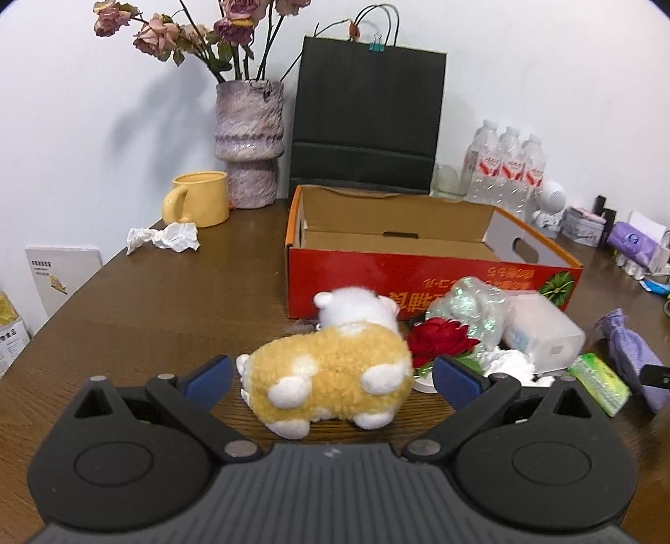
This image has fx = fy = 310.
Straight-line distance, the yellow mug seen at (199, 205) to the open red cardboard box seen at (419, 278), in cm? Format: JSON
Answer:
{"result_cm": 35.4}
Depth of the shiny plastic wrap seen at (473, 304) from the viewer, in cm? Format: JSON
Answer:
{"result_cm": 23.1}
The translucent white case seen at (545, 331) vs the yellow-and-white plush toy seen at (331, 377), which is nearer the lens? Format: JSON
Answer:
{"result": "yellow-and-white plush toy"}
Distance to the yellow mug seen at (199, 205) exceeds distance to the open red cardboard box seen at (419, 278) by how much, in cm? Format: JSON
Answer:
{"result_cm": 18.3}
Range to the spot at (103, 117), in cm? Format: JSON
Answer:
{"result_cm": 53.7}
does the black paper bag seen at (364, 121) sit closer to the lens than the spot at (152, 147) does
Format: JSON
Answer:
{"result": true}
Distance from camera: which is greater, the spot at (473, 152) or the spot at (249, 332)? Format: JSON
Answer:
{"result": "spot at (473, 152)"}
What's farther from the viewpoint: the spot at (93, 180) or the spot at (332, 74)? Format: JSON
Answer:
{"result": "spot at (93, 180)"}
